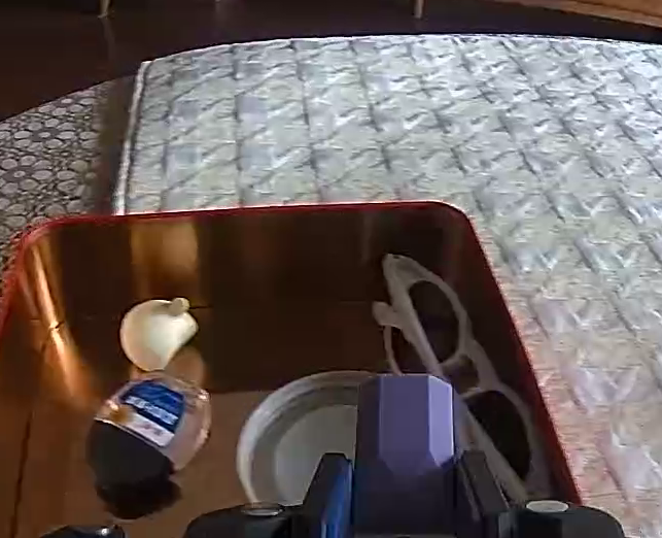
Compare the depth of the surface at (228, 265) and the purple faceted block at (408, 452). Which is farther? the surface at (228, 265)
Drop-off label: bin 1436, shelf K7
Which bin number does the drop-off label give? The label gives bin 1436.
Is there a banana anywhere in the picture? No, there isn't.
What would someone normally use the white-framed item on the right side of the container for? It is normally worn over the eyes to shade them from bright light.
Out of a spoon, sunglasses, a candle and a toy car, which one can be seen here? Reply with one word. Sunglasses
